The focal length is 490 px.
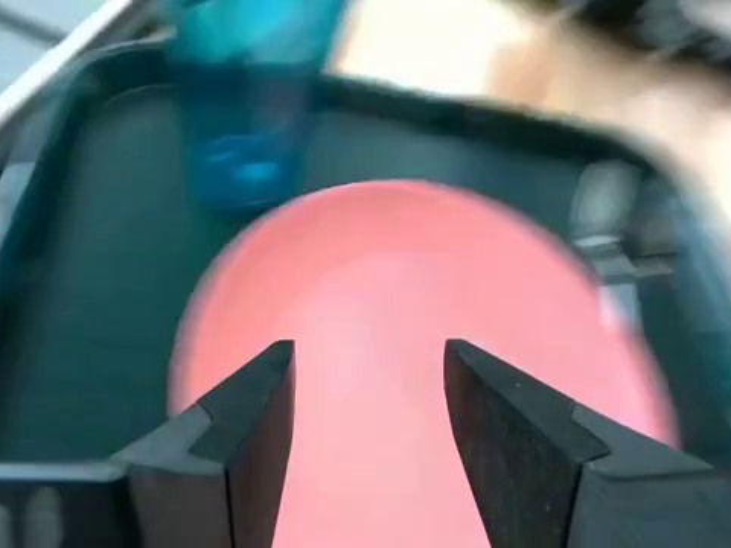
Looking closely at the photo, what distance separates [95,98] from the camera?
278mm

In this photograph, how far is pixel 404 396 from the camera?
0.239 meters

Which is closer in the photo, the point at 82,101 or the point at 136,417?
the point at 136,417

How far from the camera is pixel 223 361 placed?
21.8cm

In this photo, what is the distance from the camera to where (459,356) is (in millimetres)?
98

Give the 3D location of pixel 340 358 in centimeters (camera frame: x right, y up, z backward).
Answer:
(-1.3, -4.1, -24.0)

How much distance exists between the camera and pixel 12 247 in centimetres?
21.8

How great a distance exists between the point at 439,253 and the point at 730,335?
0.205 m

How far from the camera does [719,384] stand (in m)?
0.310

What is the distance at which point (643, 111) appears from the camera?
0.438 metres

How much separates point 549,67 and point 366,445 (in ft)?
1.205

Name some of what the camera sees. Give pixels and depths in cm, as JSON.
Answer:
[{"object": "plate", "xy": [421, 321], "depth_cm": 26.4}]

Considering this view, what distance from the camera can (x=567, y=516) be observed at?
6.4cm

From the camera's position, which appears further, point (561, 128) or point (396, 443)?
point (561, 128)

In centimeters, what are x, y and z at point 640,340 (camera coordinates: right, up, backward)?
(16.7, -4.1, -31.1)

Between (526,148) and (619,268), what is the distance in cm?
10.5

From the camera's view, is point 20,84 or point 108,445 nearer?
point 108,445

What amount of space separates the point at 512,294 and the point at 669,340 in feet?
0.372
